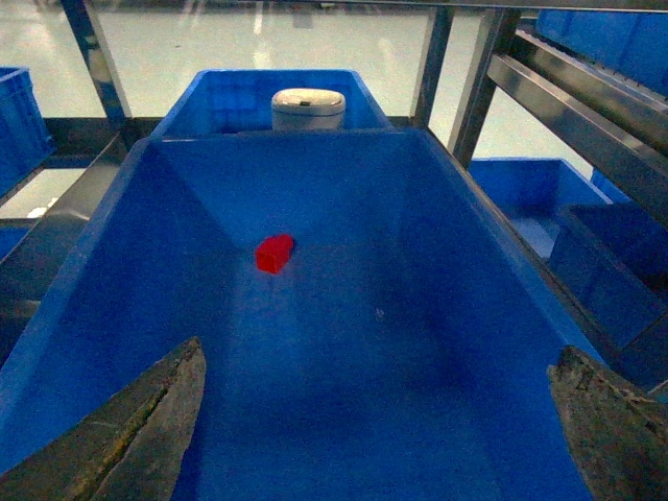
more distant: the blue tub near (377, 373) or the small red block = small red block
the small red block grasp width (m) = 0.043
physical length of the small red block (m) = 0.063
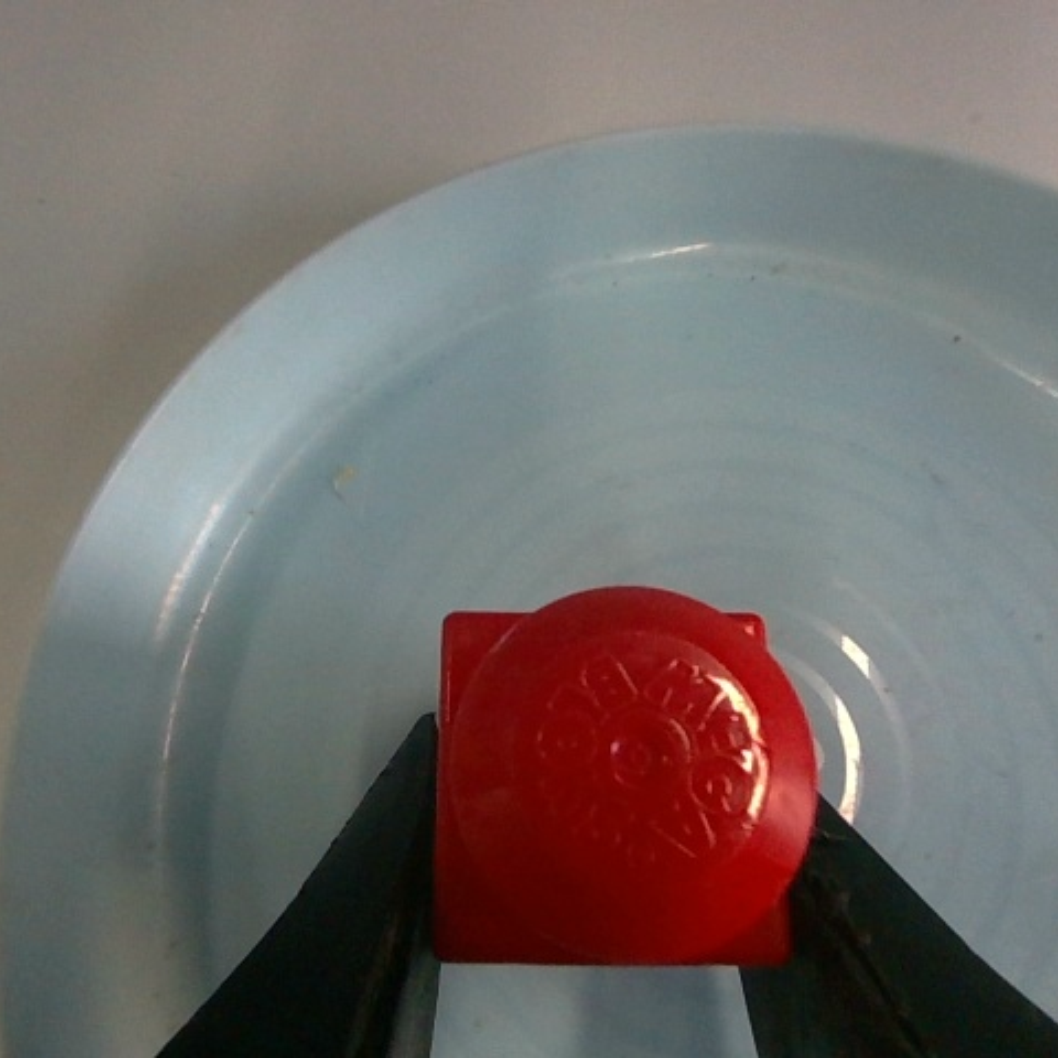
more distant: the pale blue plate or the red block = pale blue plate
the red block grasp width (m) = 0.031
